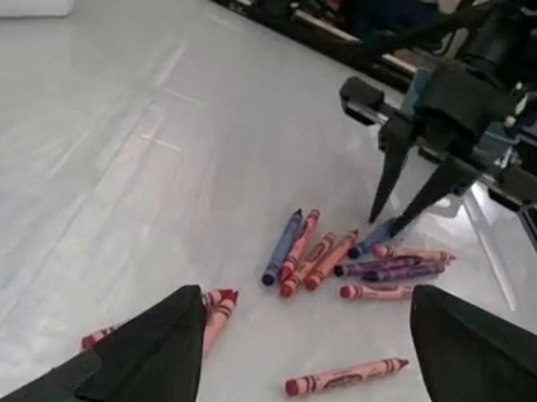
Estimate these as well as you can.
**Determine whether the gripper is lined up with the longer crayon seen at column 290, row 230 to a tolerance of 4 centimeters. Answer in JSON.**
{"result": false}

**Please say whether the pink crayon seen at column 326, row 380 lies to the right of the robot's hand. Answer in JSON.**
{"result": true}

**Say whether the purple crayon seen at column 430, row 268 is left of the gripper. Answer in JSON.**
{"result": false}

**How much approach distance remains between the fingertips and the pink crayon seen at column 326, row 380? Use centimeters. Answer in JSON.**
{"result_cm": 12.9}

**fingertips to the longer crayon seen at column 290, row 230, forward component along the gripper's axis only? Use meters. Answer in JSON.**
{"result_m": 0.243}

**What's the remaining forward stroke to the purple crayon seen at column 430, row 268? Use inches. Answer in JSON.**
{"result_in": 10.9}

